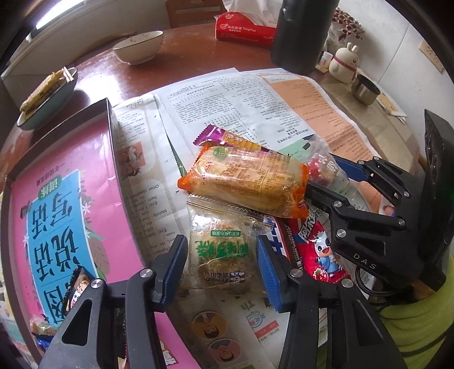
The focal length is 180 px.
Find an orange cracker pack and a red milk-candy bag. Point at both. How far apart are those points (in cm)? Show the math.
Orange cracker pack: at (247, 182), depth ≈ 12.3 cm
Red milk-candy bag: at (315, 250), depth ≈ 11.2 cm
Difference across the image ≈ 7.1 cm
Depth difference = 12.3 - 11.2 = 1.1 cm
Distance = sqrt(difference across the image^2 + depth difference^2) = sqrt(7.1^2 + 1.1^2) = 7.2 cm
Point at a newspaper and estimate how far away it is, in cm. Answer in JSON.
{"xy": [227, 108], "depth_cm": 20.1}
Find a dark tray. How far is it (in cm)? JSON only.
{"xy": [109, 113], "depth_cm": 14.1}
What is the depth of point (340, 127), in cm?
20.9
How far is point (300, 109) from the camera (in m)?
0.215
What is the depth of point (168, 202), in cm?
14.9
